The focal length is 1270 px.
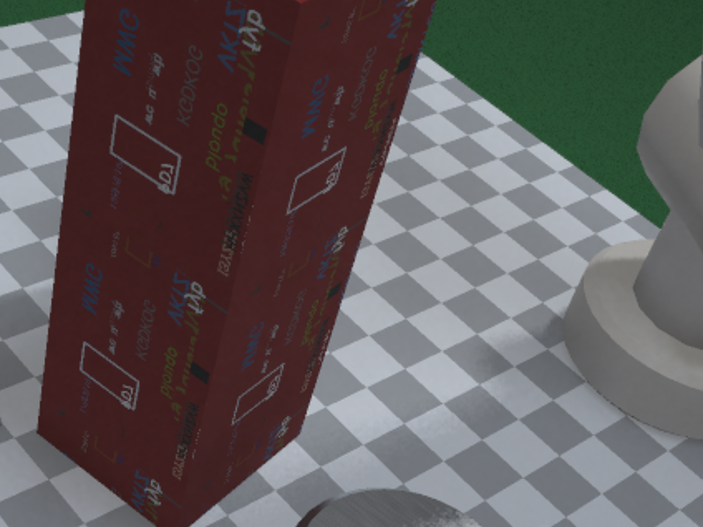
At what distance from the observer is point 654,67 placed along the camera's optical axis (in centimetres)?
282.2

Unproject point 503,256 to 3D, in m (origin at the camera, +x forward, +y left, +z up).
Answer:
(0.632, -0.074, 0.003)

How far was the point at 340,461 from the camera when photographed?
499 mm

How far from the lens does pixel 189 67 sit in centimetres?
34.9

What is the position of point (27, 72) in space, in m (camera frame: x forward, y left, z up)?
(0.657, 0.167, 0.099)

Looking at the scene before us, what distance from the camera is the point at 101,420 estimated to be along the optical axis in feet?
1.453

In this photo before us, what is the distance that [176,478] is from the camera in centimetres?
43.1

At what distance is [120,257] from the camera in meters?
0.400

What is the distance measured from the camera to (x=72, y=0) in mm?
2458

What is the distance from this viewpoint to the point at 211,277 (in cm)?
37.9

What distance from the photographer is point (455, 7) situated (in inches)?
110.98
